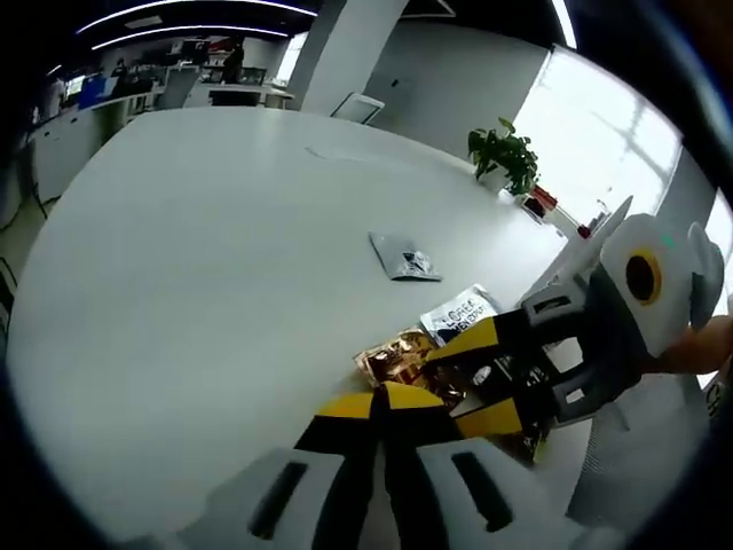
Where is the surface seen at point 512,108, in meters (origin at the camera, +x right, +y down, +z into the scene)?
(1.483, -1.747, 1.774)

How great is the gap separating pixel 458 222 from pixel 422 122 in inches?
112.62

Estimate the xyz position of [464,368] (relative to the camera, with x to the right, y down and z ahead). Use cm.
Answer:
(6.7, 6.8, 15.7)

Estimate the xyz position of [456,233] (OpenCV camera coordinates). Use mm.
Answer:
(128, -62, 346)

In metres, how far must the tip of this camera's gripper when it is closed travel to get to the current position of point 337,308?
0.050

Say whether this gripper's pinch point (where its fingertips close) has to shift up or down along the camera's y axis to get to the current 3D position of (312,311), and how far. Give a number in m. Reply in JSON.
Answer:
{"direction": "up", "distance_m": 0.027}

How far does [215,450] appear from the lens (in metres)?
0.069

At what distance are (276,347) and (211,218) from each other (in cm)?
13.8

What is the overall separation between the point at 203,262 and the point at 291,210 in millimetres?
111

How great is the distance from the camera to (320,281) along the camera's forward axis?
174mm

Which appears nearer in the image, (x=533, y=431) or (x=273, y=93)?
(x=533, y=431)

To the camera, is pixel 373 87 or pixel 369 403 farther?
pixel 373 87

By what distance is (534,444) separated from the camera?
4.72 inches

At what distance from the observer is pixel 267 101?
7.440 ft

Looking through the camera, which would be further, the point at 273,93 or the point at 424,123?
the point at 424,123

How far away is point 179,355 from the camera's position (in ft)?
0.303

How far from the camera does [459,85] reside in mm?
2056

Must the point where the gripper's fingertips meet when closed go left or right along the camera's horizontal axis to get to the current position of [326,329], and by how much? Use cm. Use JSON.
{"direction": "left", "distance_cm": 2.5}

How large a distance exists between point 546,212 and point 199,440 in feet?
5.751

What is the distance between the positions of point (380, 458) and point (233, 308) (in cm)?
11.9

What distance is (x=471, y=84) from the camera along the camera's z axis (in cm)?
196.5

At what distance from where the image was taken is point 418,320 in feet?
0.593

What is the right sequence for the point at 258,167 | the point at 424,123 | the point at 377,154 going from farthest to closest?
1. the point at 424,123
2. the point at 377,154
3. the point at 258,167

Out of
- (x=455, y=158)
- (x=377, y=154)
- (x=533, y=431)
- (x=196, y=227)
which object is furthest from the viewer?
(x=455, y=158)

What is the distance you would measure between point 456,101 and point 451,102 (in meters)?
0.062

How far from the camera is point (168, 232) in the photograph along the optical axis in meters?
0.145

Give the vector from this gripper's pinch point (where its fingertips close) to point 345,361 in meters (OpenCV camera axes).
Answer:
(-0.013, 0.000, 0.010)
